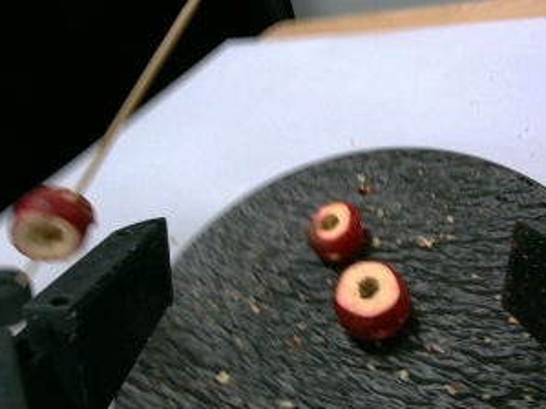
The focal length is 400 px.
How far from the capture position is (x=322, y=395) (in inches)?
6.07

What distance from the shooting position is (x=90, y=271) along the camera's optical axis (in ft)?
0.237

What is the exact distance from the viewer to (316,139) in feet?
0.997

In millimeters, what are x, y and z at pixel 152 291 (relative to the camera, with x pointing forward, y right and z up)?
(85, -25, -18)

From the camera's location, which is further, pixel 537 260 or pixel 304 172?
pixel 304 172

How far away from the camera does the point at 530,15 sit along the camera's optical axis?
0.304 m

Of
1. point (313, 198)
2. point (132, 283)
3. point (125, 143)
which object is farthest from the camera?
point (125, 143)

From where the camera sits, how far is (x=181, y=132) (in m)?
0.425

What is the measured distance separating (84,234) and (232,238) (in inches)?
3.23

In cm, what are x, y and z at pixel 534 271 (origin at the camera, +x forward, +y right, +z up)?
(8.1, 5.6, -1.4)

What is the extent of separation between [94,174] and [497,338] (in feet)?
1.372

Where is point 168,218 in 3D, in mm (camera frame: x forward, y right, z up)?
(312, -80, -11)

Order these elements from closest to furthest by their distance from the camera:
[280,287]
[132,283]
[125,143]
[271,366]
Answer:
[132,283]
[271,366]
[280,287]
[125,143]

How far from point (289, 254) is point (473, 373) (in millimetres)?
105

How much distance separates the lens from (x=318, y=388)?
6.17 inches

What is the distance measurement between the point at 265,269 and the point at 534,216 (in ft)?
0.421

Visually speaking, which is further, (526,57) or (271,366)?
(526,57)

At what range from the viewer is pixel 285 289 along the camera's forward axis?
0.199 meters

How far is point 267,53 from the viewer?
497 mm

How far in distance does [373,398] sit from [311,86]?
0.967 ft

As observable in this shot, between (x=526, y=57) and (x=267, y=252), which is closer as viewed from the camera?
(x=267, y=252)

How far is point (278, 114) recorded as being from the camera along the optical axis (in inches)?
14.19

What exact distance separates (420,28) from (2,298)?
0.388m
